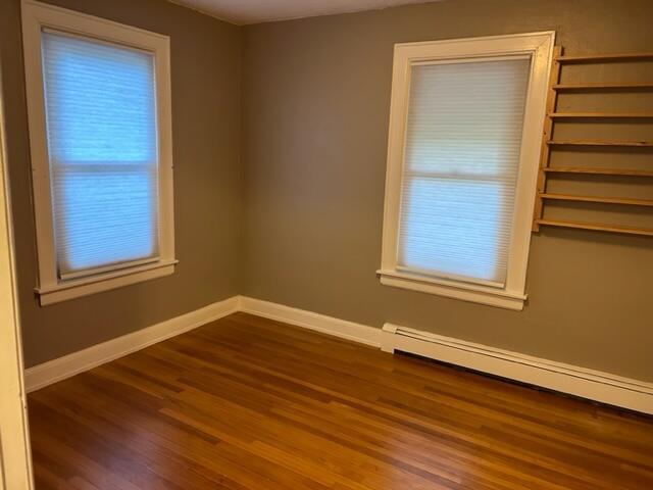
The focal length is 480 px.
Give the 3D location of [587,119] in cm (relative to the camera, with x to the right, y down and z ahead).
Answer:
(145, -69, 264)

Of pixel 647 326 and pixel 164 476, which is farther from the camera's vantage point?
pixel 647 326

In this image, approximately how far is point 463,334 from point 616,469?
45.6 inches

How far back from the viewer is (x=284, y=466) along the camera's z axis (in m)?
2.16

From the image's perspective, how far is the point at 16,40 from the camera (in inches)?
95.1

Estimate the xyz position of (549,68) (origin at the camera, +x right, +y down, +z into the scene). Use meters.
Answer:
(1.25, -0.99, 2.68)

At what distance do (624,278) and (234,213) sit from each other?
2810 millimetres

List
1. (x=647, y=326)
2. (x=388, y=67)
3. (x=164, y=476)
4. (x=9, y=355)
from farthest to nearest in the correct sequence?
(x=388, y=67) → (x=647, y=326) → (x=164, y=476) → (x=9, y=355)

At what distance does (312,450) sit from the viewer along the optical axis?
228 cm

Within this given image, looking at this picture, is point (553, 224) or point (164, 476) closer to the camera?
point (164, 476)

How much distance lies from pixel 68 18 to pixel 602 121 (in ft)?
9.75

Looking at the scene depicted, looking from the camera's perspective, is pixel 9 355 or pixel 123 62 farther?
pixel 123 62

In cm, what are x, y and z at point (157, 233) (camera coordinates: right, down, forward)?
(-119, -8, 335)

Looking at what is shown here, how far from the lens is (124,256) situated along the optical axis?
10.4ft

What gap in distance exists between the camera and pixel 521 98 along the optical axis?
9.20 feet

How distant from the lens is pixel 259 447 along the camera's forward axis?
2291 mm

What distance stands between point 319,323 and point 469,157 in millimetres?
1693

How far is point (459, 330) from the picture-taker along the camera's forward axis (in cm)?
322

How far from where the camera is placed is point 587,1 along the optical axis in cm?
256

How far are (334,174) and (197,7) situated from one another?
4.86 feet

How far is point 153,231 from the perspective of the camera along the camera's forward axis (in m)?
3.32

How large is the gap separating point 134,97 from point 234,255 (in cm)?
152

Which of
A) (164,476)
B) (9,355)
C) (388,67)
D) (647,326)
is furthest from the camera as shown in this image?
(388,67)
